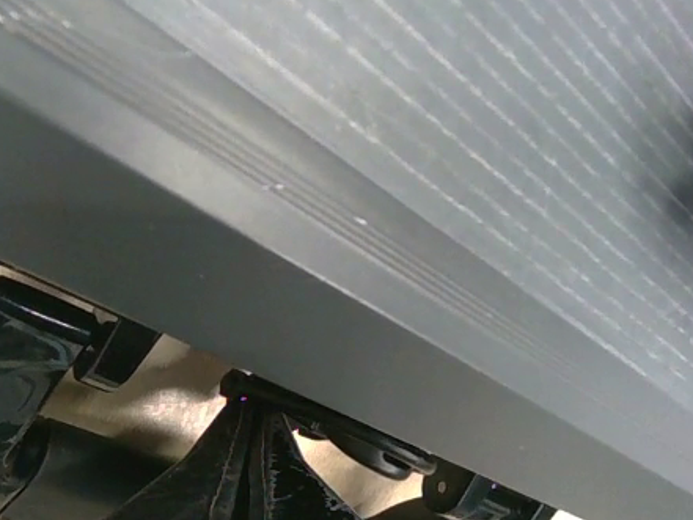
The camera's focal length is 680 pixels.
Query: distance camera the spot at x=393, y=206
Result: approx. 6.4 centimeters
Query: distance camera the spot at x=178, y=357
Result: approx. 15.9 centimeters
Query: distance camera the spot at x=616, y=252
Result: approx. 8.0 centimeters
Query: distance camera the spot at x=148, y=478
Result: approx. 14.2 centimeters
